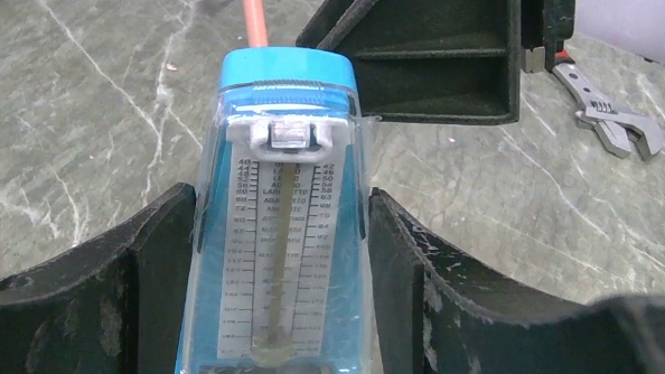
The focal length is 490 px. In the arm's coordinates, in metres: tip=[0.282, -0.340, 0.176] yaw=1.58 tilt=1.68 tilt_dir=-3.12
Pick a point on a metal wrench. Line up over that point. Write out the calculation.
Metal wrench: pixel (609, 106)
Where the gripper would land: (284, 195)
Error right in the image ≈ 0.299 m
Error up in the image ≈ 0.242 m
Image right, in the arm's axes = (cos(yaw), sin(yaw)) = (cos(1.58), sin(1.58)) = (-0.009, 1.000)
Image up, in the arm's axes = (-sin(yaw), cos(yaw)) = (-1.000, -0.009)
Move = error right * image right + error up * image up = 0.299 * (-0.009, 1.000) + 0.242 * (-1.000, -0.009) = (-0.245, 0.297) m
Goal = tip + move = (0.282, -0.340) + (-0.245, 0.297) = (0.037, -0.043) m
Distance to move = sqrt((-0.245)^2 + 0.297^2) = 0.385 m
Lined up to begin with (within 0.02 m)? 0.385 >= 0.02, so no
